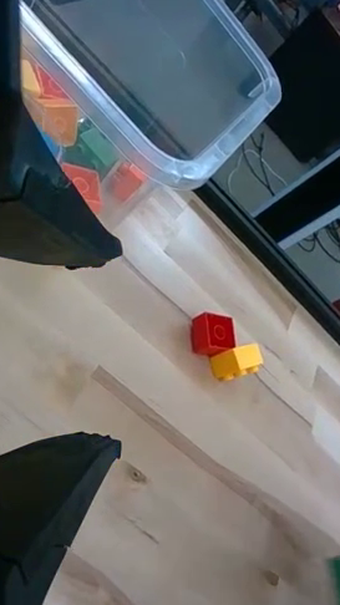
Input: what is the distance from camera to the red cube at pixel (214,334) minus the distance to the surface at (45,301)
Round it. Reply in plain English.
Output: The difference in camera distance, the red cube at pixel (214,334) minus the surface at (45,301), is 6 cm.
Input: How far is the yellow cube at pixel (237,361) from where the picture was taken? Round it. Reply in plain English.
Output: The yellow cube at pixel (237,361) lies at roughly 33 cm from the camera.
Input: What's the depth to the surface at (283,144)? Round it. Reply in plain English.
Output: The surface at (283,144) lies at roughly 251 cm from the camera.
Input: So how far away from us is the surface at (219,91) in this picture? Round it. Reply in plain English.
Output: In this image, the depth of the surface at (219,91) is roughly 32 cm.
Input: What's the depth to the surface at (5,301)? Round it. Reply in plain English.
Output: In this image, the depth of the surface at (5,301) is roughly 27 cm.
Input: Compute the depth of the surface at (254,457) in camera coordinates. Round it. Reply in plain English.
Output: Looking through the camera, the surface at (254,457) is about 35 cm away.
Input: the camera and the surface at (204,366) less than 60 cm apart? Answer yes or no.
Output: yes
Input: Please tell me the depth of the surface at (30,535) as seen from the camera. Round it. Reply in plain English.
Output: In camera coordinates, the surface at (30,535) has a depth of 6 cm.
